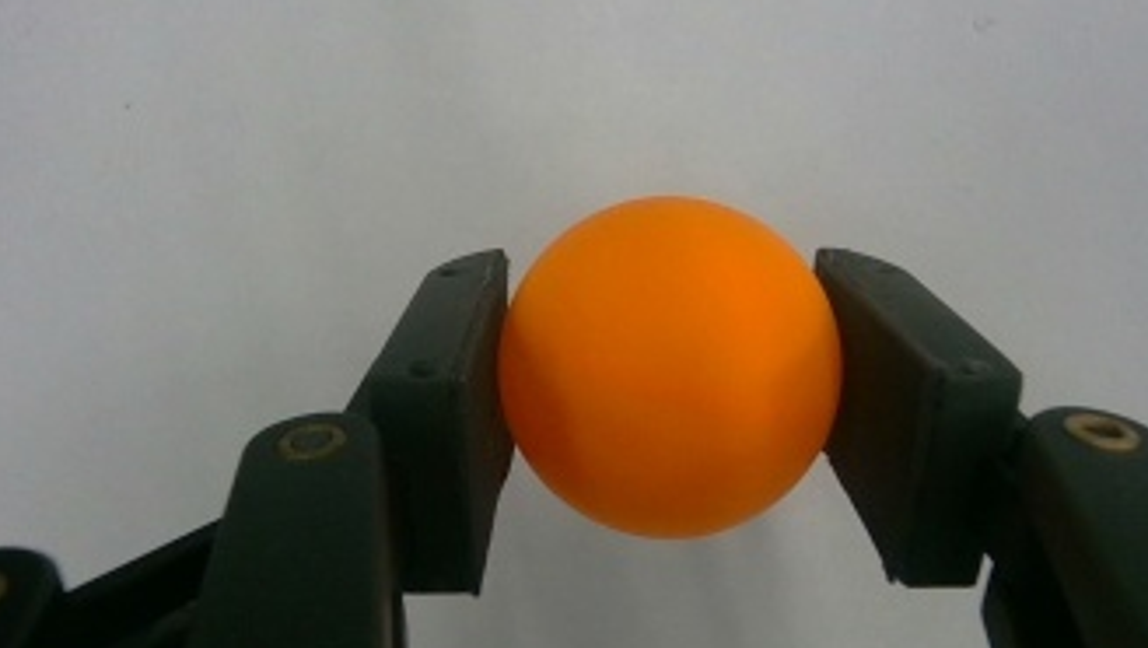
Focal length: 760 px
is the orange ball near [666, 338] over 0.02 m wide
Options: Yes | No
Yes
